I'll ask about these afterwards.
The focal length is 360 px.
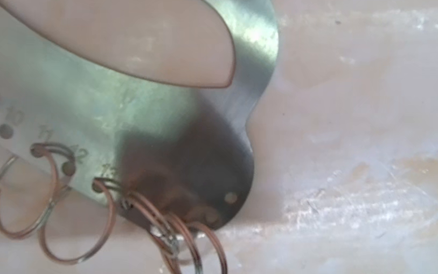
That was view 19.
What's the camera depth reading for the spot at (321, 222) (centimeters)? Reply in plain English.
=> 12.3 centimetres, roughly.
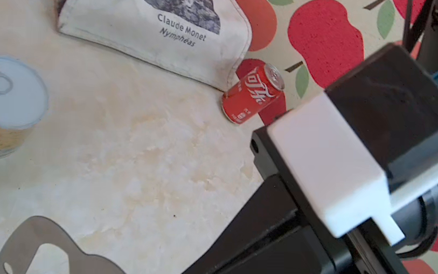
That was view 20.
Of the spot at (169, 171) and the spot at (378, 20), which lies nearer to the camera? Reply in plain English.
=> Looks like the spot at (169, 171).
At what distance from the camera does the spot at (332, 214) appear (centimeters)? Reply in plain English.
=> The spot at (332, 214) sits about 9.8 centimetres away.
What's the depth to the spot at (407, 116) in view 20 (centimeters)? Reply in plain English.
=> Approximately 9.4 centimetres.
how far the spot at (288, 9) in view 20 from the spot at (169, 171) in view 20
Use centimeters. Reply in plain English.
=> That's roughly 45.6 centimetres.
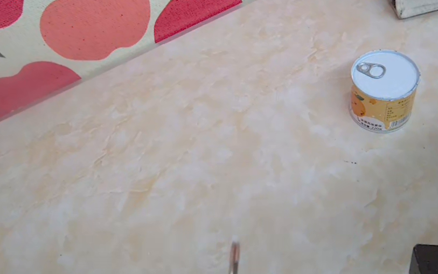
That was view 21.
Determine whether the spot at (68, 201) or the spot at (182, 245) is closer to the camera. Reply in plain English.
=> That's the spot at (182, 245).
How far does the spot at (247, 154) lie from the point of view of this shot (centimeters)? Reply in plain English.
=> That's 47.7 centimetres.
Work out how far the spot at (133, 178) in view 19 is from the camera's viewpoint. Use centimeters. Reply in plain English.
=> Estimated at 11.5 centimetres.
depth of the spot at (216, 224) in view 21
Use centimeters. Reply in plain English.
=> 43.5 centimetres.
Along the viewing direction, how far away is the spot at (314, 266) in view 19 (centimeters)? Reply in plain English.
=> Somewhere near 12.8 centimetres.
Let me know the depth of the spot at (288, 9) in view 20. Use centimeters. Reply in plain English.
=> 77.5 centimetres.
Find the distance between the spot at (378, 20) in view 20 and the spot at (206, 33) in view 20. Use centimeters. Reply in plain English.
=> Straight line: 33.6 centimetres.
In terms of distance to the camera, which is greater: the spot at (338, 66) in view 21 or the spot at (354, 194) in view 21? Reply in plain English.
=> That's the spot at (338, 66) in view 21.
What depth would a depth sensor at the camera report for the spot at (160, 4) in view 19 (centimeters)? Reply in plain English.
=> 10.0 centimetres, roughly.
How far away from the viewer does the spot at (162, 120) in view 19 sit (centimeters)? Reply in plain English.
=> Close to 11.0 centimetres.
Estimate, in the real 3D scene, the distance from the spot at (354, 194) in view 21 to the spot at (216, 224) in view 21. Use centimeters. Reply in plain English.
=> Around 16.1 centimetres.
